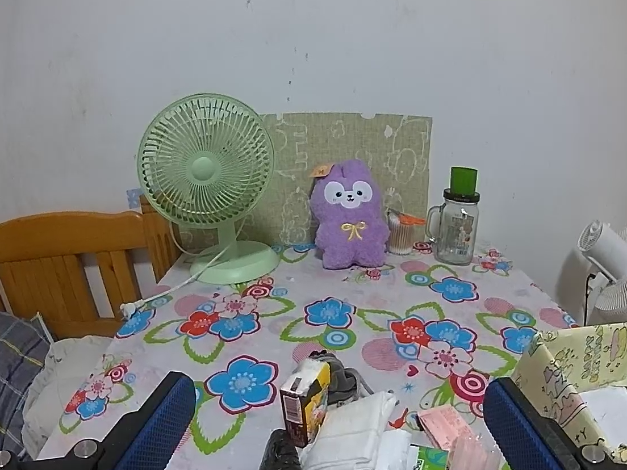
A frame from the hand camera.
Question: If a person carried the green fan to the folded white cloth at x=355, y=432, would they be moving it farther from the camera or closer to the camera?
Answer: Closer.

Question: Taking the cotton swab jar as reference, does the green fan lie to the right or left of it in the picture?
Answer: Left.

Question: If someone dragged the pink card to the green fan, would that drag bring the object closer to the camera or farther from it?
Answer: Farther.

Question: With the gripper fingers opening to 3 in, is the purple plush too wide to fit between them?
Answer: Yes.

